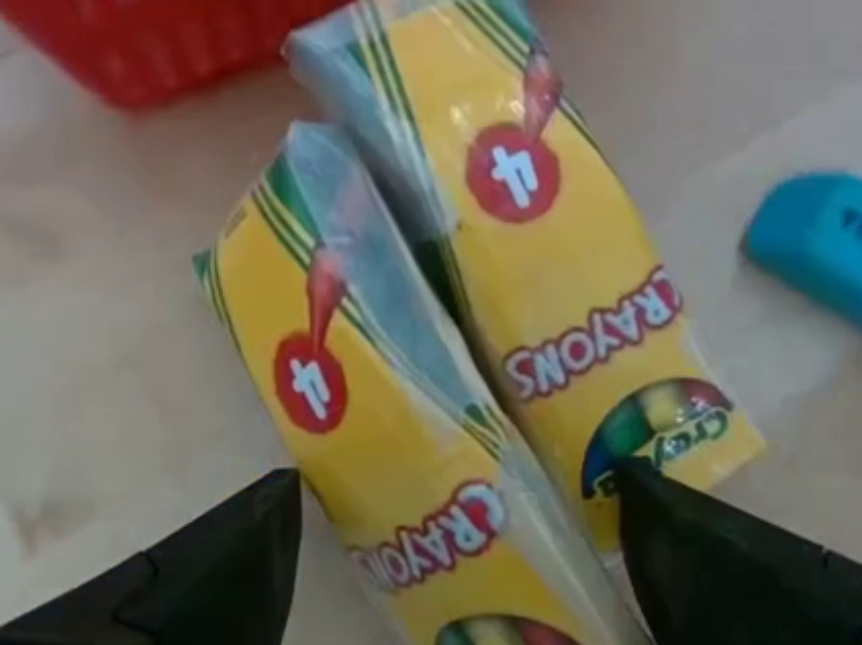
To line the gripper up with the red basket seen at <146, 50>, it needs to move 2.0 in left.
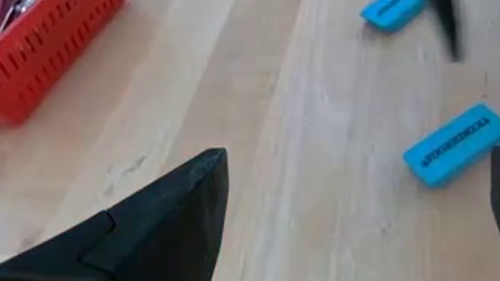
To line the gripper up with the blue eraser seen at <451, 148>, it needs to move 2.2 in right.
